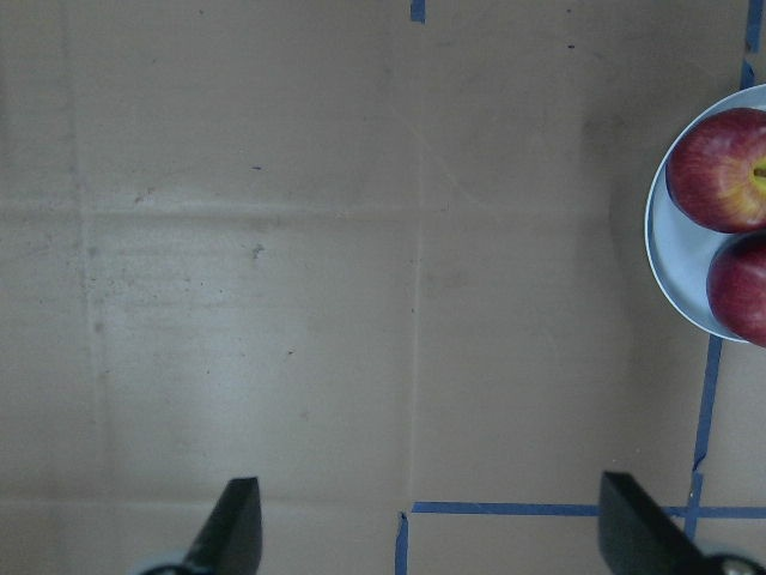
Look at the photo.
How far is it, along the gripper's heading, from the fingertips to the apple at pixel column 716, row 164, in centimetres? 18.8 centimetres
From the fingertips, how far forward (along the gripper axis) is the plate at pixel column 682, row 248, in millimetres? 254 millimetres
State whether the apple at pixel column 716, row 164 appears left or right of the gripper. Right
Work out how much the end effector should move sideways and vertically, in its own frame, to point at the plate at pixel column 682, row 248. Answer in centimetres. 20.6 centimetres right, 6.4 centimetres up
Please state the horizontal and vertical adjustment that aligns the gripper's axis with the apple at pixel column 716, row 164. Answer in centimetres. 19.0 centimetres right, 11.7 centimetres up
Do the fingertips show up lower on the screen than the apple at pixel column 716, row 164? Yes
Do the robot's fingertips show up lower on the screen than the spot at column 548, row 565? No
